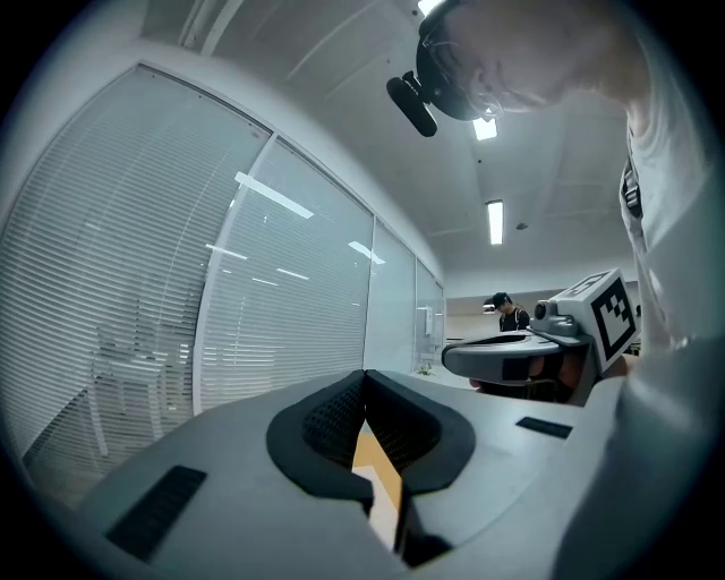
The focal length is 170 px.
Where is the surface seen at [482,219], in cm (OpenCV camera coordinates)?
(226.7, -134.3, 280.6)

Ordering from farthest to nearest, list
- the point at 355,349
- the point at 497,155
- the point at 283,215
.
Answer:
1. the point at 497,155
2. the point at 355,349
3. the point at 283,215

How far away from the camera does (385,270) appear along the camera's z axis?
1789mm

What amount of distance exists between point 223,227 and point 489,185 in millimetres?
3407

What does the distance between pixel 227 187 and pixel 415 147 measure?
2.30m

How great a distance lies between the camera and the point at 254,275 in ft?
2.63

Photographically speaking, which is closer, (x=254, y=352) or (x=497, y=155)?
(x=254, y=352)

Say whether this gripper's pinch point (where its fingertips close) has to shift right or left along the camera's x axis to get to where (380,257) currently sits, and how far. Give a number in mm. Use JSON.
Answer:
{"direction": "right", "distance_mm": 147}

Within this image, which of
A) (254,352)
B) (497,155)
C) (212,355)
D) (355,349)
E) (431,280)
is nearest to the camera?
(212,355)

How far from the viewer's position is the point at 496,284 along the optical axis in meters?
3.48

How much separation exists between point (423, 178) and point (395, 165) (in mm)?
481

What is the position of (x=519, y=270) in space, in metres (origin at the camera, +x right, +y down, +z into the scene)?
(3.653, -0.431, 3.228)

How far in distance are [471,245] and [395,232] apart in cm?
264.1

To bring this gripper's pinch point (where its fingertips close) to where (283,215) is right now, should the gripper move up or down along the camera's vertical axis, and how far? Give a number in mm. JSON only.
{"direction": "up", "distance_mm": 497}

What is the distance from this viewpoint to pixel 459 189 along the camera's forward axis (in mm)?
2371

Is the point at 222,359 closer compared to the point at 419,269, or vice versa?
the point at 222,359

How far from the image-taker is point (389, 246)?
1.89 metres

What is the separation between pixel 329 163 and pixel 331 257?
0.83m

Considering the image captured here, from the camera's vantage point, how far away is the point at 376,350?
5.192 ft

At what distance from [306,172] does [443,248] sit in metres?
3.66

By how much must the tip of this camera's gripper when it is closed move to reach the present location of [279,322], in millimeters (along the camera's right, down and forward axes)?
(-489, 138, 783)

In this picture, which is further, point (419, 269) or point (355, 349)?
point (419, 269)

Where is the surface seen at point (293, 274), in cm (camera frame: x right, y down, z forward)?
(-42.7, -8.2, 98.3)

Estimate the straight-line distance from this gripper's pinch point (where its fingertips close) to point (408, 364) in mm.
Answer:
2260

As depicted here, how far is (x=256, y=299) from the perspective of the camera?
2.645ft

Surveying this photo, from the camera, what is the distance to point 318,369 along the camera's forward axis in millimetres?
1061

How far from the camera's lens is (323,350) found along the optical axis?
1.11 meters
